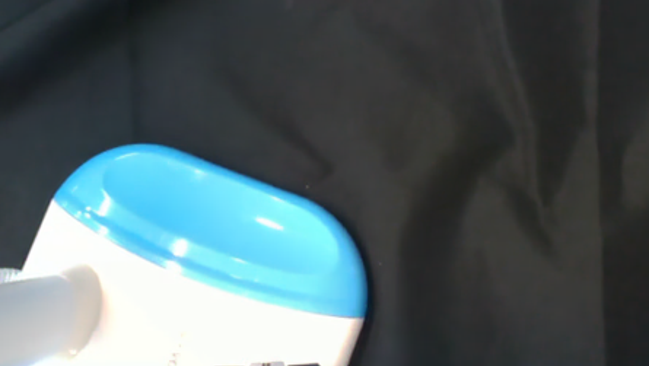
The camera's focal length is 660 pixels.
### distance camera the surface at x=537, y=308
32 cm

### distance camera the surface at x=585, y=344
32 cm

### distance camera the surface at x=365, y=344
32 cm

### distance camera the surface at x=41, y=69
32 cm

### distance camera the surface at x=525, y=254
32 cm

